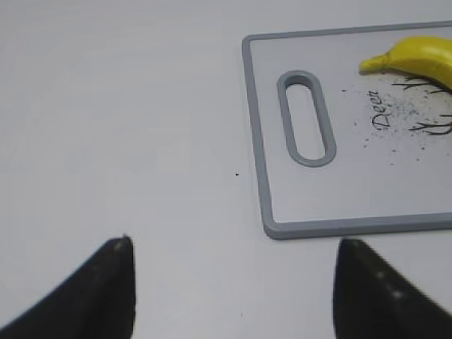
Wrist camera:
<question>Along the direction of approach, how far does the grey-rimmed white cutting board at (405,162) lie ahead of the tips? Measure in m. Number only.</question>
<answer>0.268</answer>
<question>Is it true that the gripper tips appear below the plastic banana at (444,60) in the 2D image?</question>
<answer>yes</answer>
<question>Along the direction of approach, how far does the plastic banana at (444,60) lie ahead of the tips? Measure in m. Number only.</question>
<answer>0.329</answer>
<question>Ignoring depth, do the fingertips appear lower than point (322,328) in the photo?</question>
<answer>no</answer>
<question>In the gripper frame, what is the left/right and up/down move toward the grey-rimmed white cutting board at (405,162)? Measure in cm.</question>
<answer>right by 13.8 / down by 8.2</answer>
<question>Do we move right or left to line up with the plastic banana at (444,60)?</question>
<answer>right</answer>
